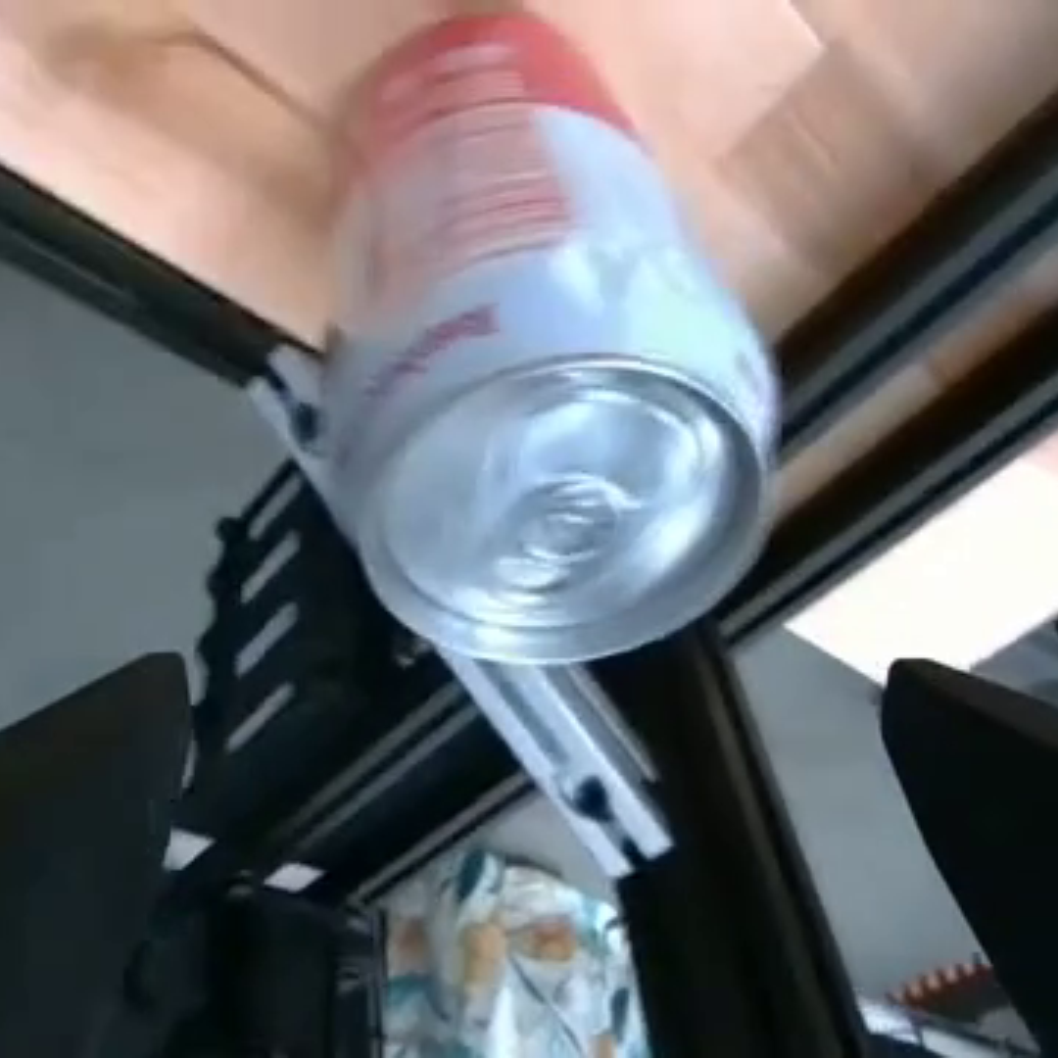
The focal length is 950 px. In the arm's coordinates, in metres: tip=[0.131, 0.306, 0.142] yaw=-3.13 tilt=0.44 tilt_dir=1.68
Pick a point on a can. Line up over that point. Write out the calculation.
Can: pixel (539, 412)
Going straight down, the gripper lands at: (540, 526)
Error right in the image ≈ -0.001 m
Error up in the image ≈ 0.017 m
Image right, in the arm's axes = (cos(yaw), sin(yaw)) = (cos(-3.13), sin(-3.13)) = (-1.000, -0.012)
Image up, in the arm's axes = (-sin(yaw), cos(yaw)) = (0.012, -1.000)
Move = error right × image right + error up × image up = -0.001 × (-1.000, -0.012) + 0.017 × (0.012, -1.000) = (0.001, -0.017) m
New position = tip + move = (0.131, 0.306) + (0.001, -0.017) = (0.132, 0.289) m
Distance to move = √(0.001² + (-0.017)²) = 0.017 m
Lined up already (within 0.02 m)? 0.017 < 0.02, so yes
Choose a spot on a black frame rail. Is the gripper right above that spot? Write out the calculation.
Black frame rail: pixel (712, 789)
Going straight down, the gripper lands at: (540, 526)
Error right in the image ≈ 0.047 m
Error up in the image ≈ -0.109 m
Image right, in the arm's axes = (cos(yaw), sin(yaw)) = (cos(-3.13), sin(-3.13)) = (-1.000, -0.012)
Image up, in the arm's axes = (-sin(yaw), cos(yaw)) = (0.012, -1.000)
Move = error right × image right + error up × image up = 0.047 × (-1.000, -0.012) + (-0.109) × (0.012, -1.000) = (-0.048, 0.108) m
New position = tip + move = (0.131, 0.306) + (-0.048, 0.108) = (0.083, 0.414) m
Distance to move = √((-0.048)² + 0.108²) = 0.118 m
Lined up (within 0.02 m)? 0.118 ≥ 0.02, so no
